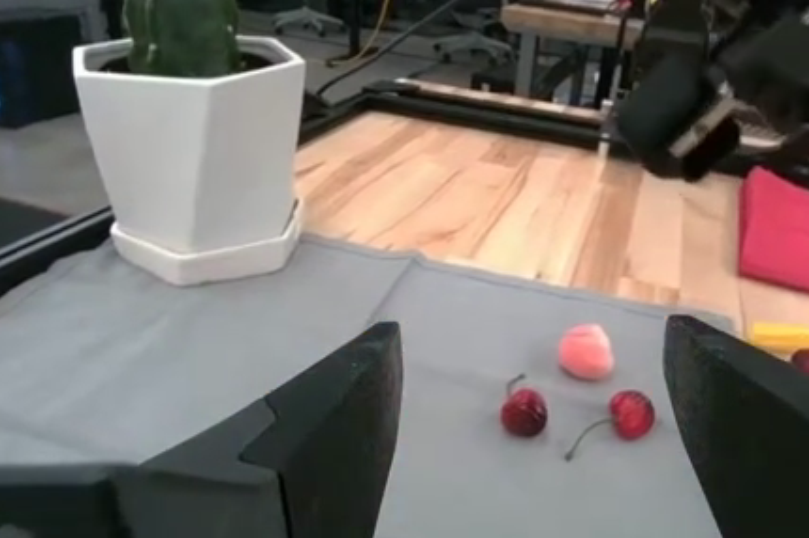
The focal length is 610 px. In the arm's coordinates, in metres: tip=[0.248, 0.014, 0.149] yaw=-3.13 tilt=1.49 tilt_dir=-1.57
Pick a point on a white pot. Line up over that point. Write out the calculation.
White pot: pixel (190, 136)
Where the gripper would land: below the image
Error right in the image ≈ -0.170 m
Error up in the image ≈ 0.252 m
Image right, in the arm's axes = (cos(yaw), sin(yaw)) = (cos(-3.13), sin(-3.13)) = (-1.000, -0.012)
Image up, in the arm's axes = (-sin(yaw), cos(yaw)) = (0.012, -1.000)
Move = error right × image right + error up × image up = -0.170 × (-1.000, -0.012) + 0.252 × (0.012, -1.000) = (0.173, -0.250) m
New position = tip + move = (0.248, 0.014) + (0.173, -0.250) = (0.421, -0.236) m
Length of the move = √(0.173² + (-0.250)²) = 0.304 m
Already lined up (within 0.02 m)? 0.304 ≥ 0.02, so no
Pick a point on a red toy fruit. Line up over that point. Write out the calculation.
Red toy fruit: pixel (525, 409)
Where the gripper would land: below the image
Error right in the image ≈ 0.033 m
Error up in the image ≈ 0.151 m
Image right, in the arm's axes = (cos(yaw), sin(yaw)) = (cos(-3.13), sin(-3.13)) = (-1.000, -0.012)
Image up, in the arm's axes = (-sin(yaw), cos(yaw)) = (0.012, -1.000)
Move = error right × image right + error up × image up = 0.033 × (-1.000, -0.012) + 0.151 × (0.012, -1.000) = (-0.031, -0.151) m
New position = tip + move = (0.248, 0.014) + (-0.031, -0.151) = (0.217, -0.137) m
Length of the move = √((-0.031)² + (-0.151)²) = 0.154 m
Already lined up (within 0.02 m)? 0.154 ≥ 0.02, so no
